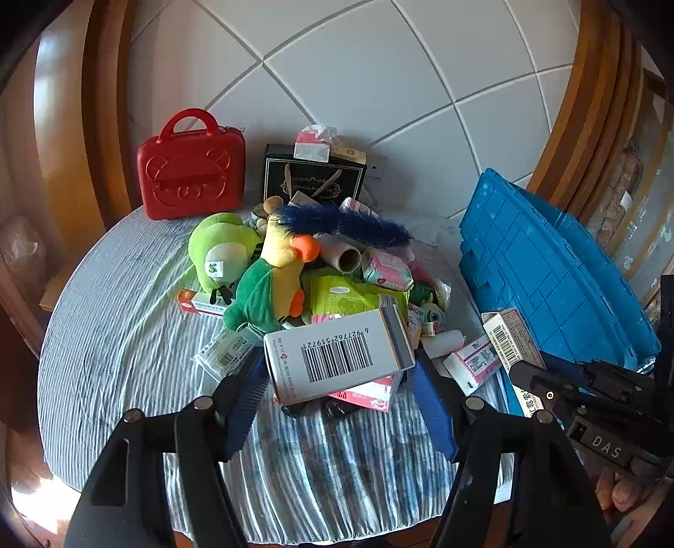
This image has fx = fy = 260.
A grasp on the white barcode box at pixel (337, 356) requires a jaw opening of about 3 cm.
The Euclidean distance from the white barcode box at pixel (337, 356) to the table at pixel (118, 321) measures 52 cm.
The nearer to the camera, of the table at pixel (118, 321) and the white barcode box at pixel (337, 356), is the white barcode box.
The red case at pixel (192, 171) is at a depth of 53 cm.
